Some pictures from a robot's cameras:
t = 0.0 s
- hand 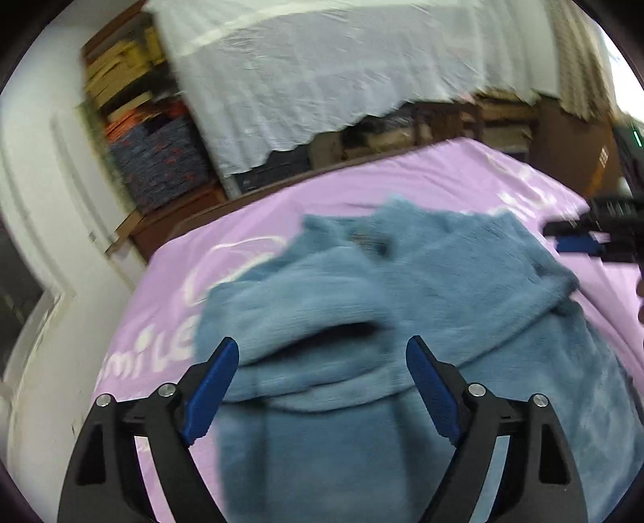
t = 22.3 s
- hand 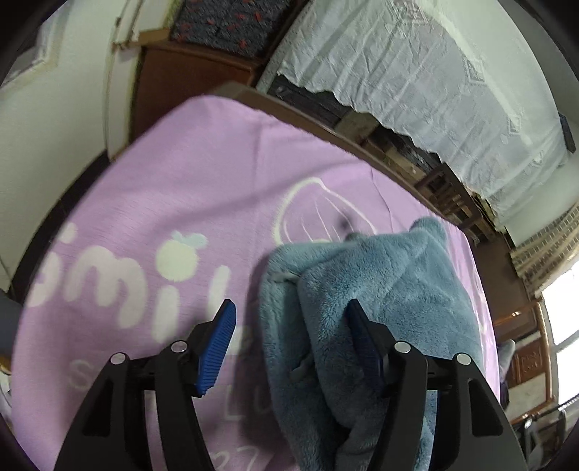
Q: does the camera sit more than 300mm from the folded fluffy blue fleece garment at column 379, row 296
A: no
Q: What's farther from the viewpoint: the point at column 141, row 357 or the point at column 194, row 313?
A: the point at column 194, row 313
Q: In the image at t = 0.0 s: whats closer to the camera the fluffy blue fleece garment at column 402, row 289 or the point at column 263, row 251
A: the fluffy blue fleece garment at column 402, row 289
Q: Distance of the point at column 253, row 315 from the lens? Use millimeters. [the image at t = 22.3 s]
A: 165mm
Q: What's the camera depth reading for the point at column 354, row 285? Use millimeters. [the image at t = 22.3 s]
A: 146mm
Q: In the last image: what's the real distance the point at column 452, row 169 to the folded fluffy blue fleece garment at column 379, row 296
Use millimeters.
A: 1339mm
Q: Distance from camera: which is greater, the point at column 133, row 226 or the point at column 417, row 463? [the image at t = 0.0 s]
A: the point at column 133, row 226
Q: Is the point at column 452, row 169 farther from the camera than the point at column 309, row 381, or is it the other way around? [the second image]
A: the point at column 452, row 169
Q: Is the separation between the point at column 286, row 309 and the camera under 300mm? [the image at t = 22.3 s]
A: yes
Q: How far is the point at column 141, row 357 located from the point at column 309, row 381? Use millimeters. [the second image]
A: 111mm
